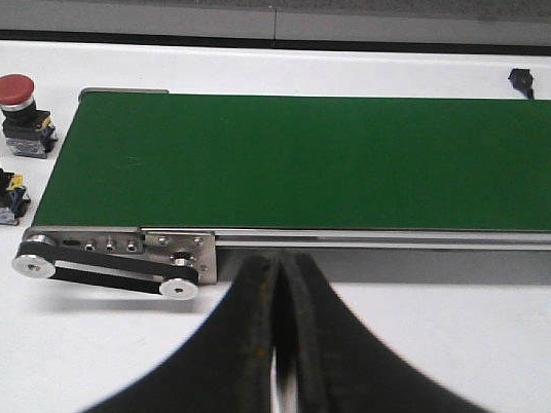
- Please verify whether the lens is less than 20cm from the surface at (3, 234).
Options: No | Yes
- No
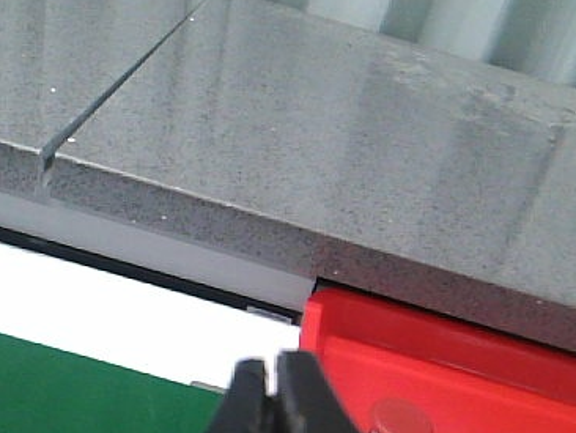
- Please verify whether the lens is less than 26cm from the surface at (66, 340).
Options: No | Yes
- No
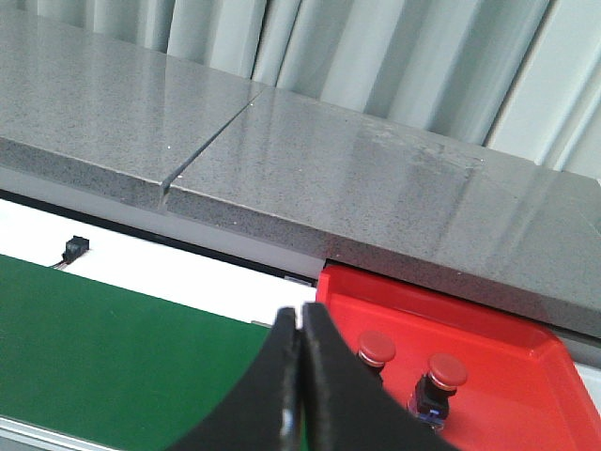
- Please verify whether the lens is less than 12cm from the surface at (38, 428).
Options: Yes | No
- No
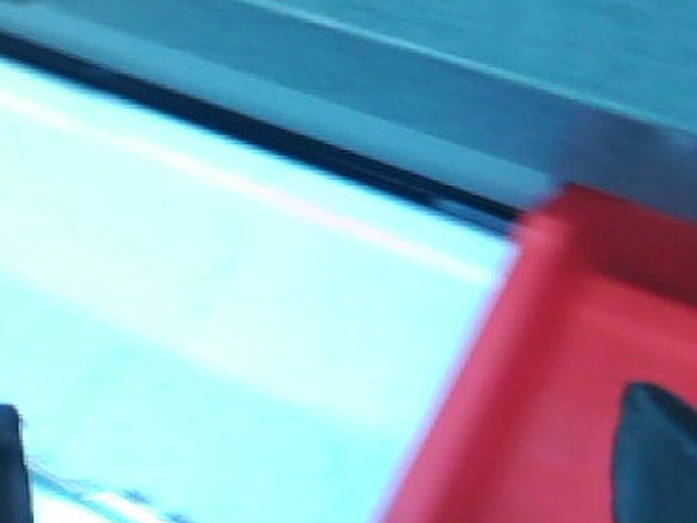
- Please verify whether the lens is less than 10cm from the surface at (169, 388).
Options: No | Yes
- No
